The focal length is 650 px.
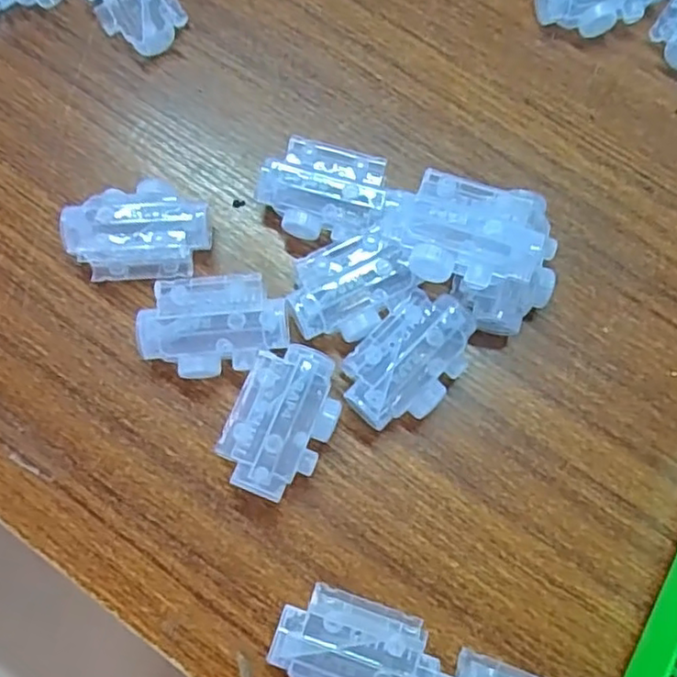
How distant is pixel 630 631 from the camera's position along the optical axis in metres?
0.295

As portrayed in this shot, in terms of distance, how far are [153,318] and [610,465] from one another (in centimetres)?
23.0

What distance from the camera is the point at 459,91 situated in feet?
1.196

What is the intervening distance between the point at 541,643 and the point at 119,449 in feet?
0.707

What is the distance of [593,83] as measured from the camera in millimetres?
368

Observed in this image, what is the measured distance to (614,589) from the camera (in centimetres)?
30.1

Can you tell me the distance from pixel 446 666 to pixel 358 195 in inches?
8.76

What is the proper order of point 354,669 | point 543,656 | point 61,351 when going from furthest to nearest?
point 61,351
point 543,656
point 354,669

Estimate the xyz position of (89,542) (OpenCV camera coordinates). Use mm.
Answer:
(-115, 95, 300)

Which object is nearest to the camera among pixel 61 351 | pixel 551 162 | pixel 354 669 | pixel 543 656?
pixel 354 669

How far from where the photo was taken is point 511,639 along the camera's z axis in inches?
11.59

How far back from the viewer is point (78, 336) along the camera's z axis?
32.5 centimetres

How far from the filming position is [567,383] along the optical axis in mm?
325

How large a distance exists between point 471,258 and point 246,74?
17.8cm

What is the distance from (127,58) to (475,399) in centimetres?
26.6

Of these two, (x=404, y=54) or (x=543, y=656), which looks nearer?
(x=543, y=656)

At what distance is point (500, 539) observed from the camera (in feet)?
1.003

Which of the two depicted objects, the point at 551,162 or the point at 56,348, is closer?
the point at 56,348

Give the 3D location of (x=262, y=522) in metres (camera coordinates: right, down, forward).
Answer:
(-0.036, 0.086, 0.304)

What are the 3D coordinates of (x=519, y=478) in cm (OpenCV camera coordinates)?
(8.8, 6.8, 31.3)

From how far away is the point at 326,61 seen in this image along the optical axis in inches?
14.50

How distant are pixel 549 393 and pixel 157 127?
0.821ft

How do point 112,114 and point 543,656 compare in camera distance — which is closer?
point 543,656
